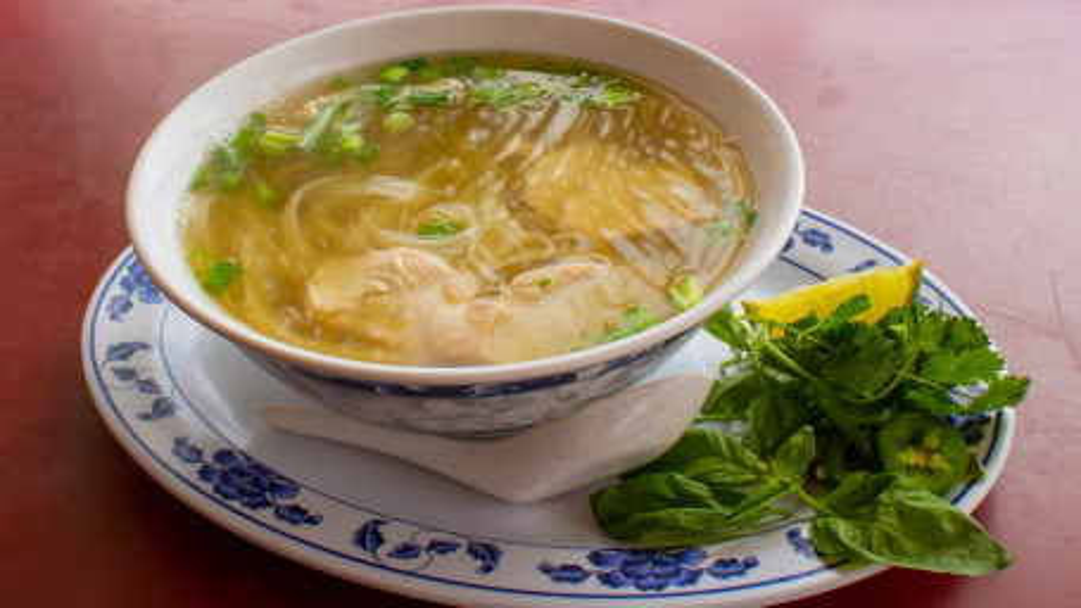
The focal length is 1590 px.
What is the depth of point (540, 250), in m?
0.47
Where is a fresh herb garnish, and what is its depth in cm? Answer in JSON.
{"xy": [825, 423], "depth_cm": 43.1}
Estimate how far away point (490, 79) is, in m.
0.54
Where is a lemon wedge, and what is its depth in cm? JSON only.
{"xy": [842, 290], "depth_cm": 45.3}
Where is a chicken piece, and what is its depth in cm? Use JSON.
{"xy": [526, 314], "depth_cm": 43.7}
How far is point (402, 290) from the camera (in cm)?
45.0
